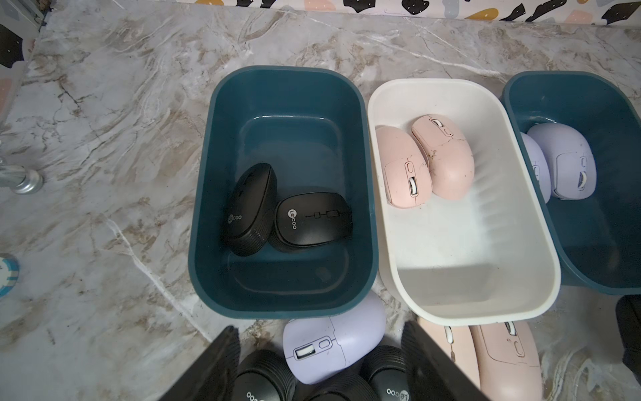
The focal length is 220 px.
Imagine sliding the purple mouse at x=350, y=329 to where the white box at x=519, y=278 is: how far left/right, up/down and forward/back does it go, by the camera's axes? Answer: right: 7.1 inches, up: 1.5 inches, forward: 1.0 inches
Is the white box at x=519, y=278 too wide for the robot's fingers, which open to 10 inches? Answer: no
